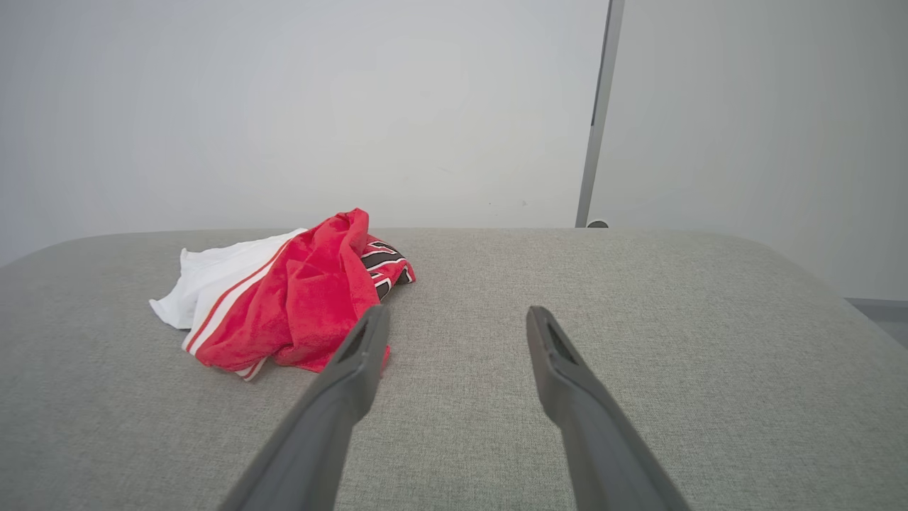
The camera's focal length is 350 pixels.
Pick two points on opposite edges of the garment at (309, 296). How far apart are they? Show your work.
Physical size ≈ 20.9 cm
Endpoints: (180, 327), (413, 272)
Size in pixels = √((413 - 180)² + (327 - 272)²) = 239 px
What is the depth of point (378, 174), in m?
0.677
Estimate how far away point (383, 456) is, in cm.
20.4
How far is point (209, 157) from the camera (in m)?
0.679
